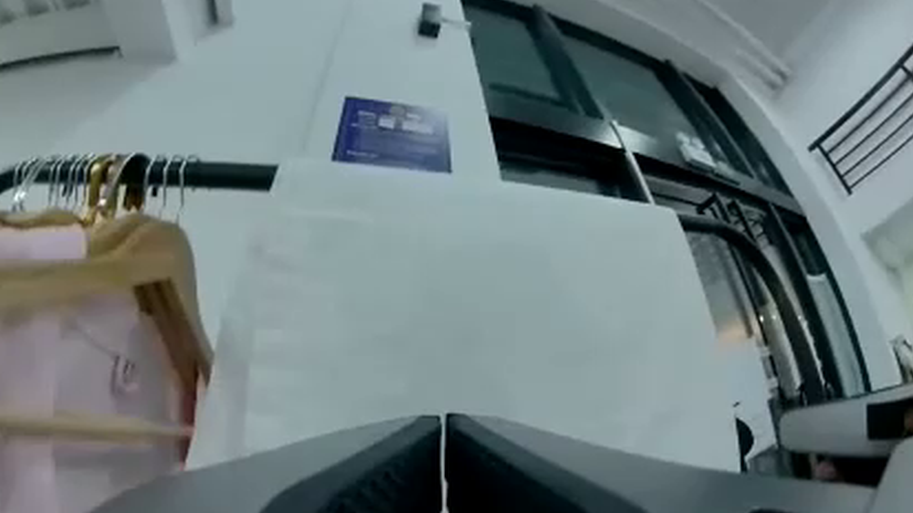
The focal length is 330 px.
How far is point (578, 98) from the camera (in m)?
2.009
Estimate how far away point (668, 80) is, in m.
3.076
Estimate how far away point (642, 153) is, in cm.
168.1
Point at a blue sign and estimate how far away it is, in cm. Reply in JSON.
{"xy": [394, 133], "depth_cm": 85.5}
